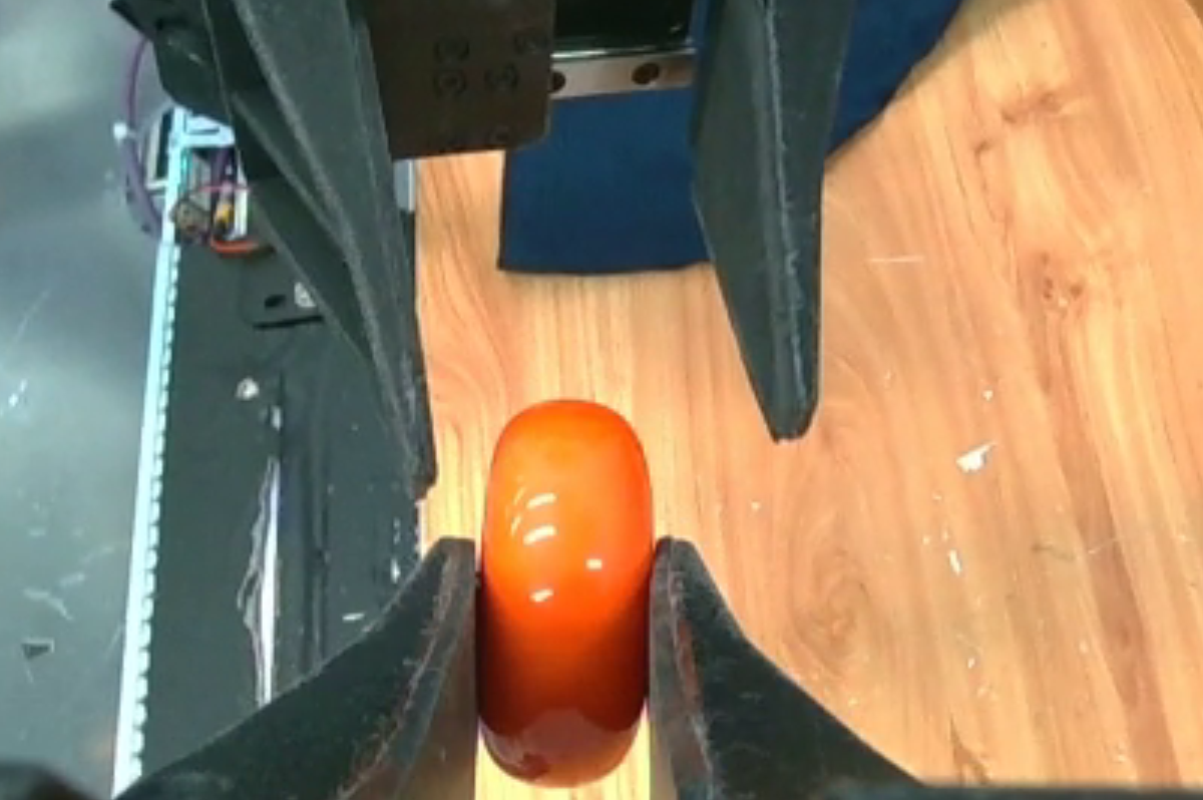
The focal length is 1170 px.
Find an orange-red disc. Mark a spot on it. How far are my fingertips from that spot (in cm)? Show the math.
Where the fingertips would meet: at (571, 573), depth ≈ 14.9 cm
Orange-red disc: at (566, 494), depth ≈ 13.3 cm
Forward = object depth - fingertip depth = 13.3 - 14.9 = -1.6 cm
Right of the fingertips ≈ 0.0 cm
Down from the fingertips ≈ -1.1 cm
Distance = sqrt(forward^2 + right^2 + down^2) = sqrt((-1.6)^2 + 0.0^2 + (-1.1)^2) = 1.9 cm
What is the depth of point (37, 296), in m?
0.567
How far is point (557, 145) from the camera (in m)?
0.538
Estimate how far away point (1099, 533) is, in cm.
43.8
